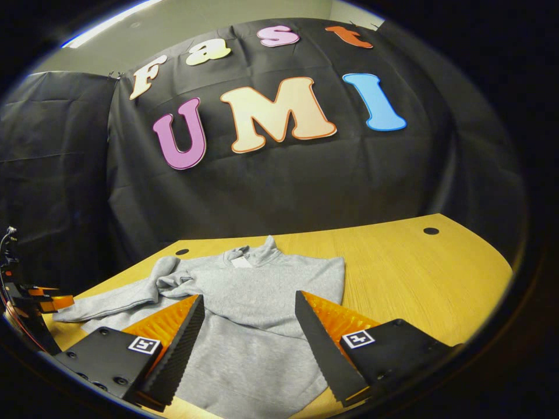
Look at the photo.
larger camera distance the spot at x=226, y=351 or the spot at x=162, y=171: The spot at x=162, y=171.
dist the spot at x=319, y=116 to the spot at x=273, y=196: 37.1 cm.
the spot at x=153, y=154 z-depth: 68.2 cm.
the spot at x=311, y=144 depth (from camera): 60.2 cm.
